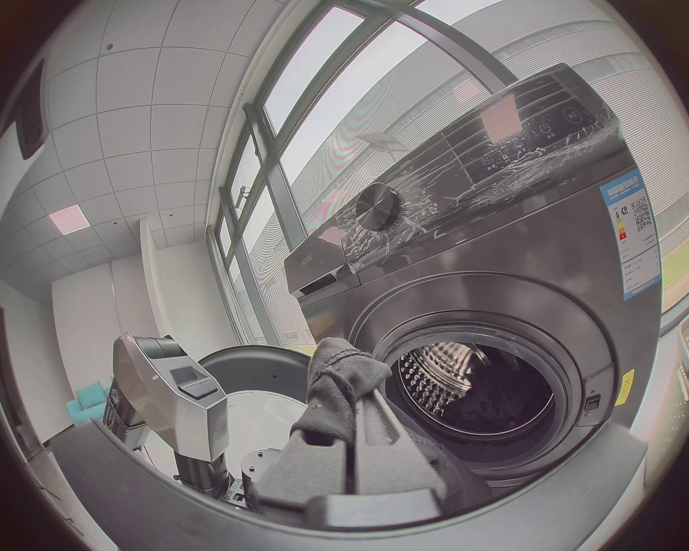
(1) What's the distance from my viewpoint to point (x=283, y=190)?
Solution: Close to 143.0 cm.
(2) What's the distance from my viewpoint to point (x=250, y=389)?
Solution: Close to 29.3 cm.
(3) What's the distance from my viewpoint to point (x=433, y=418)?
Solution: Close to 32.4 cm.
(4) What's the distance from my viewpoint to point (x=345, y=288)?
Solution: Close to 30.3 cm.
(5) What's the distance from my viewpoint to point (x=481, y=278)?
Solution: Close to 16.6 cm.
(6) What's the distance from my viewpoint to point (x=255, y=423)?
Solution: Close to 25.2 cm.
